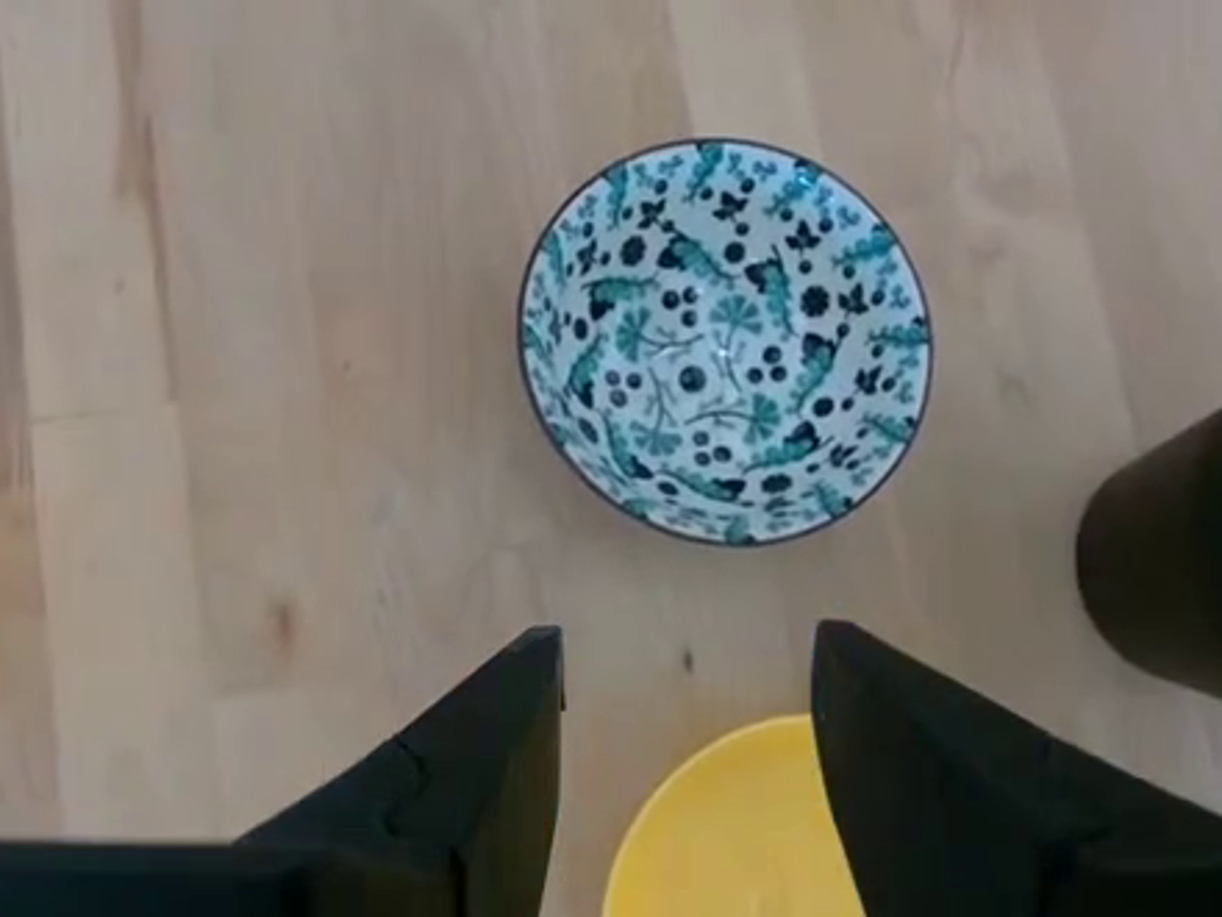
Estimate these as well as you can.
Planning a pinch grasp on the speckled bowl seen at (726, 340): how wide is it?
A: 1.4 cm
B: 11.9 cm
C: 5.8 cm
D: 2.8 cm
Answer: B
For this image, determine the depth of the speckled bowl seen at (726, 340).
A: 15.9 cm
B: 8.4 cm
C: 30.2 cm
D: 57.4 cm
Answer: C
